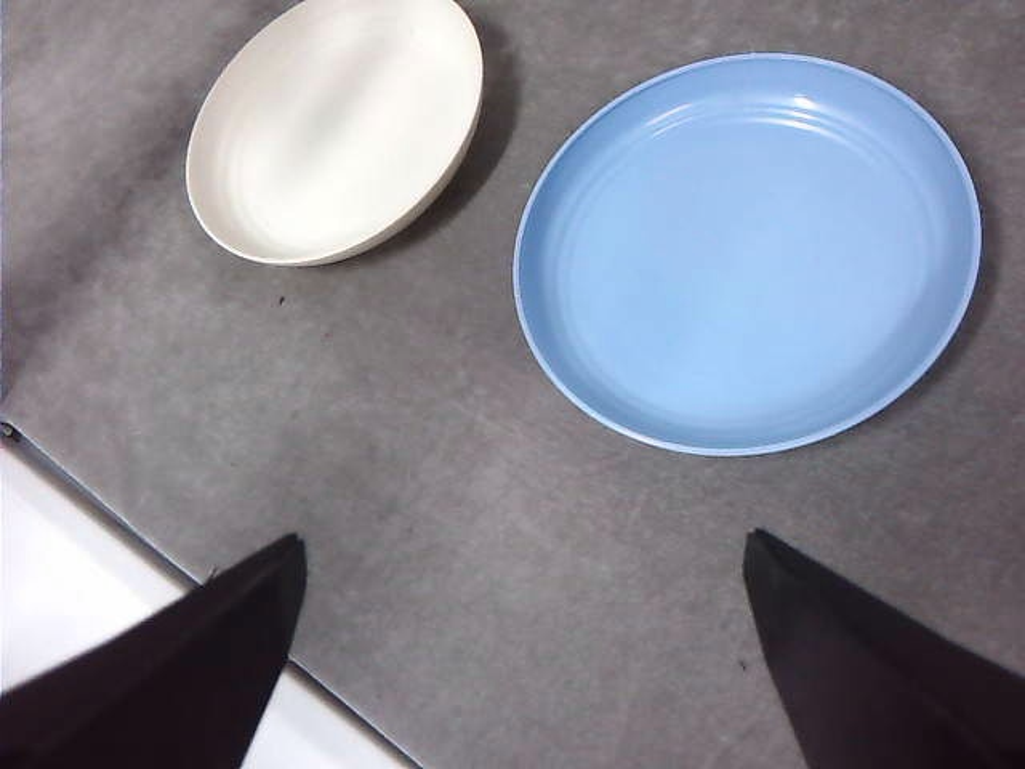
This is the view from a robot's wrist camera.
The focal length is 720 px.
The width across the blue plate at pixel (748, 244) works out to twenty centimetres.
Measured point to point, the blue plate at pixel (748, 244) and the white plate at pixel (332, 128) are twenty-six centimetres apart.
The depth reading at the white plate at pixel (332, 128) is forty-five centimetres.
